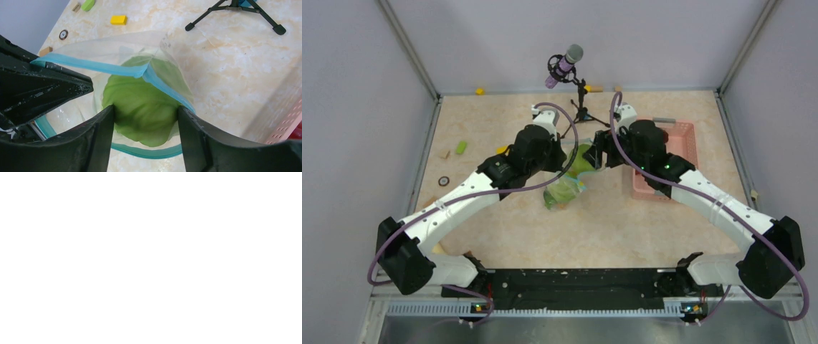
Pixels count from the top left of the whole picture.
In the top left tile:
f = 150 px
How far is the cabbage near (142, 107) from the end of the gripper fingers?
0.017 m
